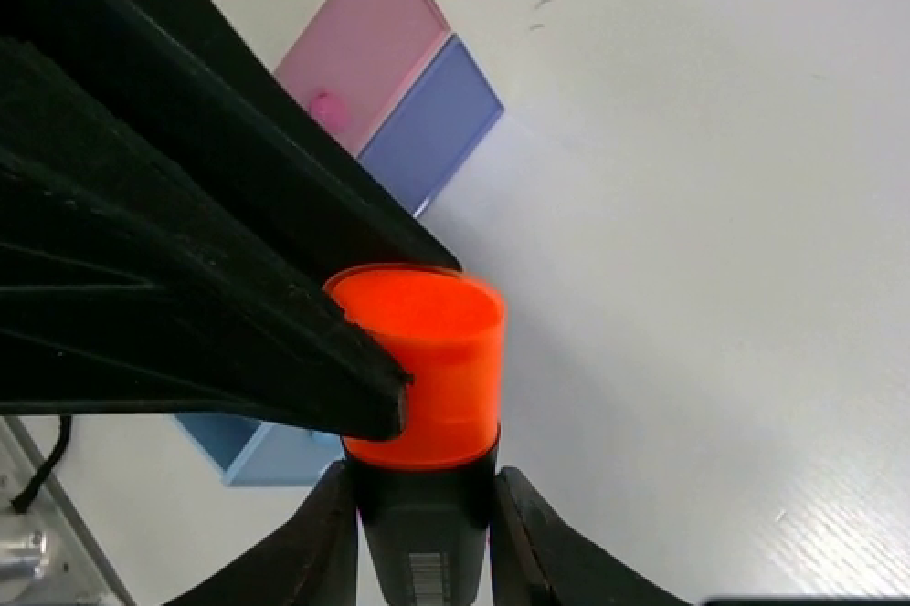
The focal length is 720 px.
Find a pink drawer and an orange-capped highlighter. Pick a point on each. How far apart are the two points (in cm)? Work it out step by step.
Pink drawer: at (368, 42), depth ≈ 33.7 cm
Orange-capped highlighter: at (421, 480), depth ≈ 12.8 cm
Offset in the image plane ≈ 17.8 cm
Depth offset = 33.7 - 12.8 = 20.9 cm
Total distance = √(offset in the image plane² + depth offset²) = √(17.8² + 20.9²) = 27.5 cm
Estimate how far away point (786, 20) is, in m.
0.383
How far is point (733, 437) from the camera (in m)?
0.360
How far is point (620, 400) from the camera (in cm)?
38.6
